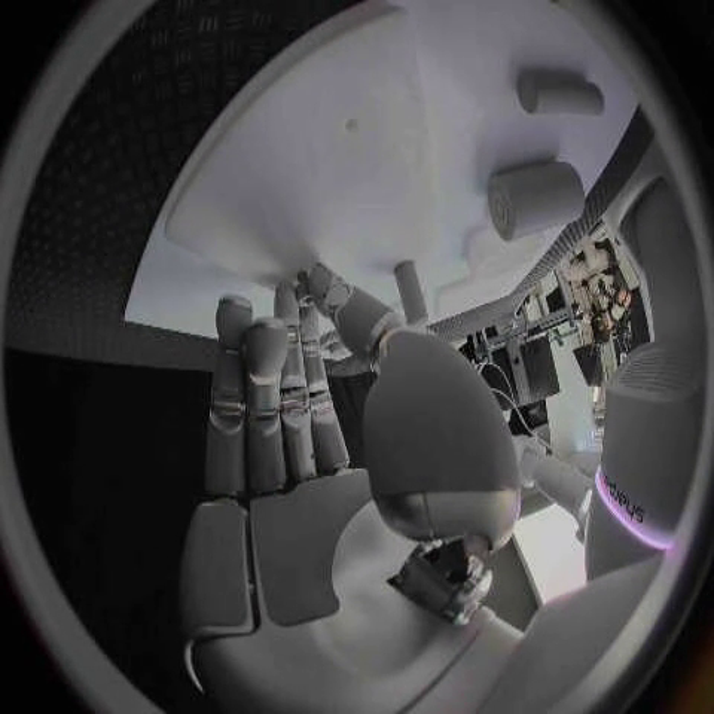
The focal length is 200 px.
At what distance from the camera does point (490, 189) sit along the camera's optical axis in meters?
0.089

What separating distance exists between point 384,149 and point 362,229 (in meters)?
0.039

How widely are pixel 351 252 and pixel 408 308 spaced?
49 mm

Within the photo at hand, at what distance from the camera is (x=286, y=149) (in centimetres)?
5.3

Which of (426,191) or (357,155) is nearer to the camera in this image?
(357,155)

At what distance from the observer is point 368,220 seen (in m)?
0.096

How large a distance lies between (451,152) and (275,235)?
9.3 cm

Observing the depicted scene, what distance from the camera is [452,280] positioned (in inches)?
8.11

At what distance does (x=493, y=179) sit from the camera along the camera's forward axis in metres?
0.083

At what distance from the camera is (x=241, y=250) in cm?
8.6

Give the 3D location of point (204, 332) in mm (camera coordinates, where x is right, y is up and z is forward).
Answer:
(-148, 19, 166)

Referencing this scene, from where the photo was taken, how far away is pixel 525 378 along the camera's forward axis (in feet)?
2.972

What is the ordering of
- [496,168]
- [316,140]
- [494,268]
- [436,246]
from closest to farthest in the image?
1. [316,140]
2. [496,168]
3. [436,246]
4. [494,268]

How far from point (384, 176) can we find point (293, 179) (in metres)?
0.040

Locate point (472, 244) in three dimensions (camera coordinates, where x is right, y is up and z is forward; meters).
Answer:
(0.105, 0.078, 0.146)

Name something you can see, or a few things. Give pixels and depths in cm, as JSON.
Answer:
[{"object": "small peg", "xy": [405, 287], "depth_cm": 13.3}]

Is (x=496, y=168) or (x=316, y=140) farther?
(x=496, y=168)

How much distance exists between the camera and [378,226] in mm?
102
